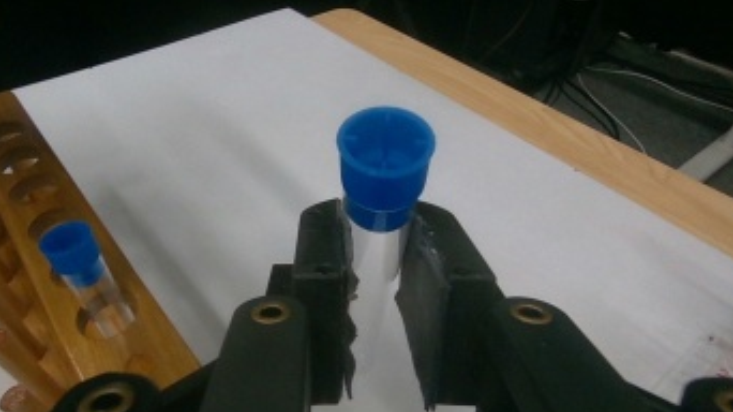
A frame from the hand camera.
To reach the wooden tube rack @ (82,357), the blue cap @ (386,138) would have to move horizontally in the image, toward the left.
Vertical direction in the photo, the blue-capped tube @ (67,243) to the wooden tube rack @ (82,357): down.
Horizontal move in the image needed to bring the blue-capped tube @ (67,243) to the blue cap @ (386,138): right.
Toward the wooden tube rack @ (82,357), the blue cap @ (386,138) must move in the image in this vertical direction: down.
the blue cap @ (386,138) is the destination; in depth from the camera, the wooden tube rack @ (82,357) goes closer
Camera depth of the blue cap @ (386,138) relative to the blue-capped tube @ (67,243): closer.
